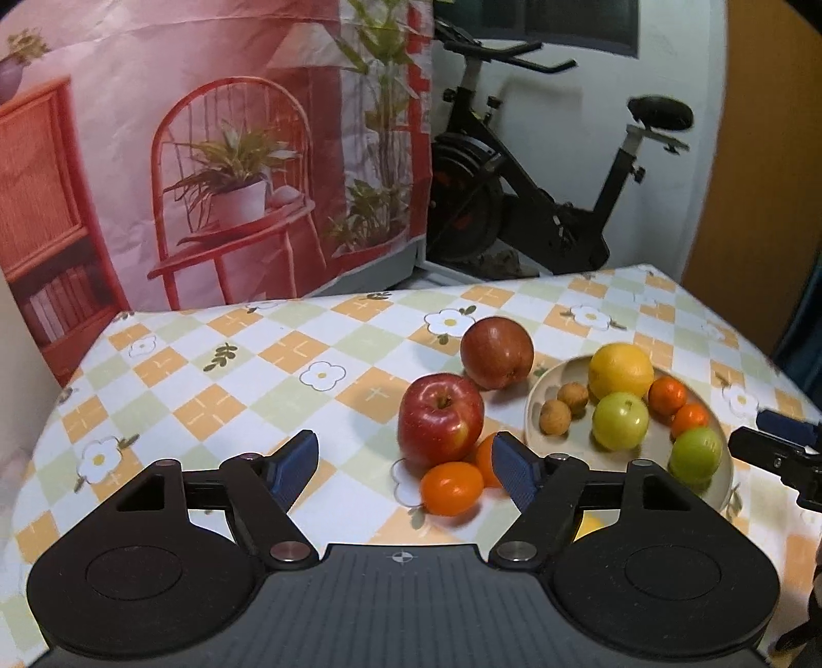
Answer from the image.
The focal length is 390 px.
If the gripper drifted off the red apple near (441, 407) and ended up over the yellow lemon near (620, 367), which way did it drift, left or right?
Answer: right
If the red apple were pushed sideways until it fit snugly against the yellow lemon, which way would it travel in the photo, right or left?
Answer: right
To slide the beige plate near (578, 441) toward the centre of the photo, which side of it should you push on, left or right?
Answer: right
